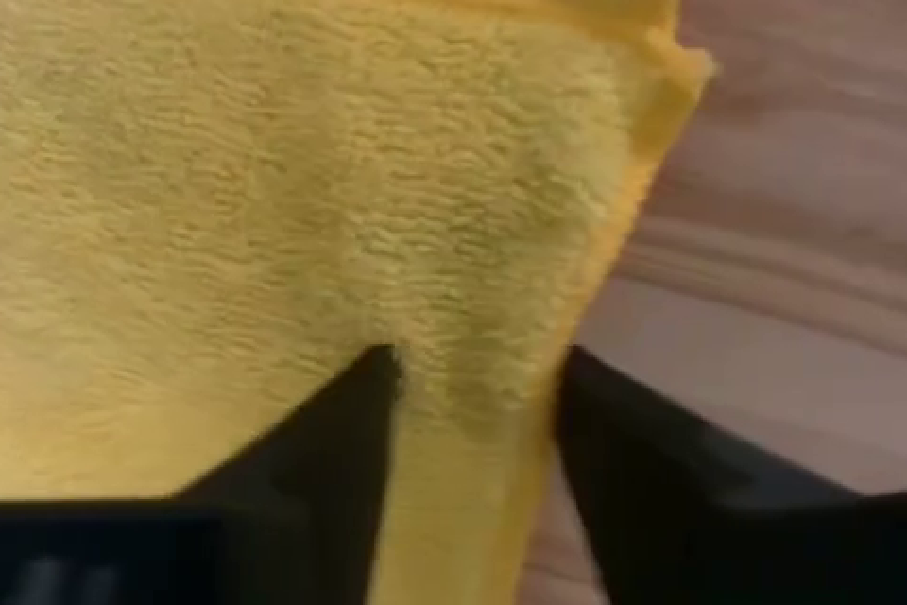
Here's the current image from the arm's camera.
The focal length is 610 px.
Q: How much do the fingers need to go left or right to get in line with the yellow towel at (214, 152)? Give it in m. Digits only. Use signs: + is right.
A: -0.047
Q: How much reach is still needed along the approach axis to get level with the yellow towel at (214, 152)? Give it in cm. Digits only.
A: 1.1
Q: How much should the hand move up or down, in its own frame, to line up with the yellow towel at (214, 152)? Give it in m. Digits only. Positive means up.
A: 0.037
